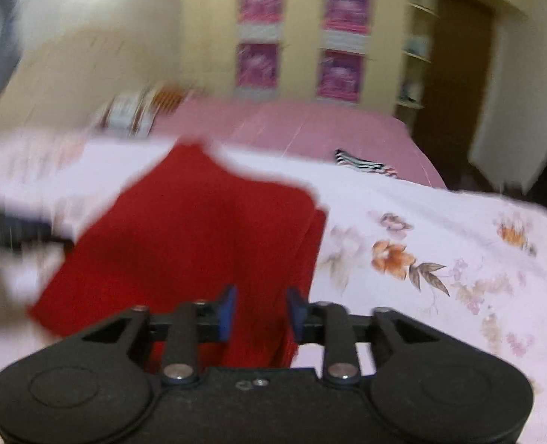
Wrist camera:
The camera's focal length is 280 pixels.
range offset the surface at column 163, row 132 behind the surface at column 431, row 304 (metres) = 1.11
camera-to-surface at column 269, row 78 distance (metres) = 2.24
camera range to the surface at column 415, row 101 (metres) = 2.33
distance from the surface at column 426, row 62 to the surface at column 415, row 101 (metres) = 0.45
